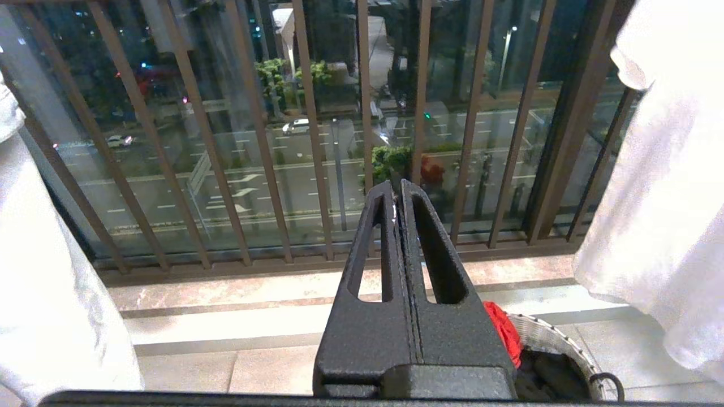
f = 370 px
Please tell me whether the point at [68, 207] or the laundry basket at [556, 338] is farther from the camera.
the point at [68, 207]
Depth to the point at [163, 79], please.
892 mm
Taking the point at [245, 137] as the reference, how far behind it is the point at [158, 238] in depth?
200 mm
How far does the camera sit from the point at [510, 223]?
1199 mm
